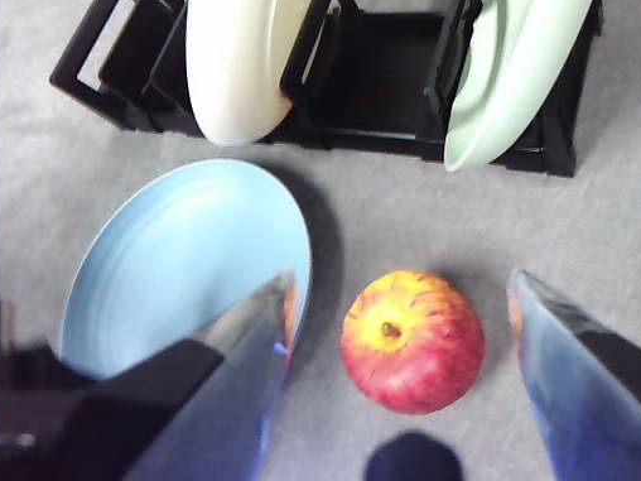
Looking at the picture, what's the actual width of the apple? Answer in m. About 0.071 meters, judging by the image.
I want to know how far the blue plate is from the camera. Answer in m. I'd estimate 0.431 meters.
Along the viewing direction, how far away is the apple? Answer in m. Around 0.274 meters.
